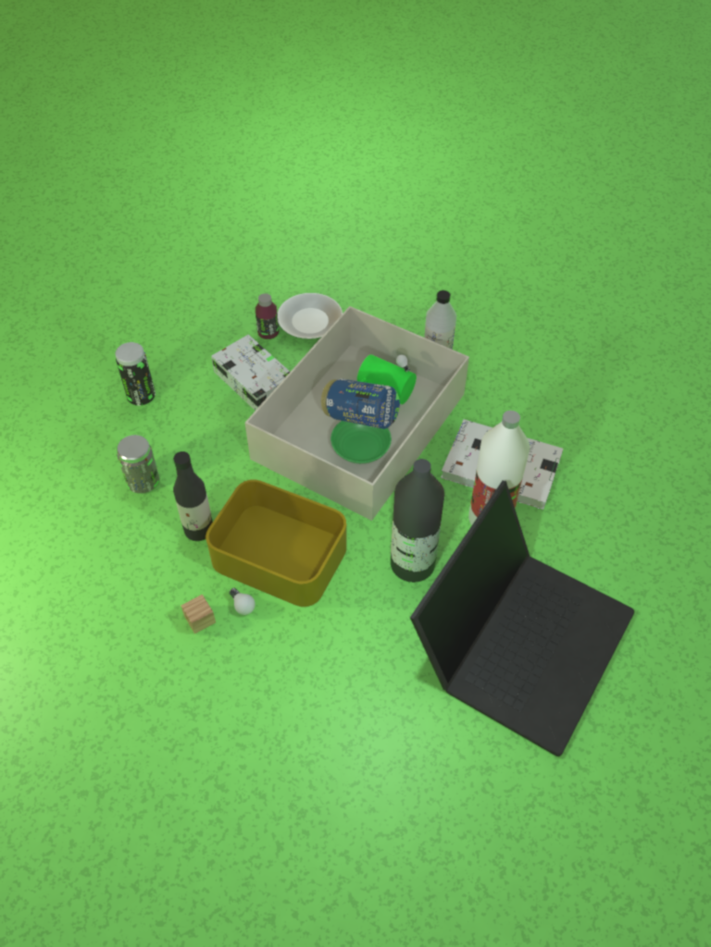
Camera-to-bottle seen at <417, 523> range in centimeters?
161 cm
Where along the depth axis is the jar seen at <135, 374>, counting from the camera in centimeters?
196 cm
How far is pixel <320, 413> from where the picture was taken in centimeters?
203 cm
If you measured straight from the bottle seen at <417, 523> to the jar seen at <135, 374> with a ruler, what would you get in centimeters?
73 cm
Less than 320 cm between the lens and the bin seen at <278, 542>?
Yes
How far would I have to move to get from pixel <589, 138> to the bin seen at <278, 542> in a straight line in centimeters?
161 cm
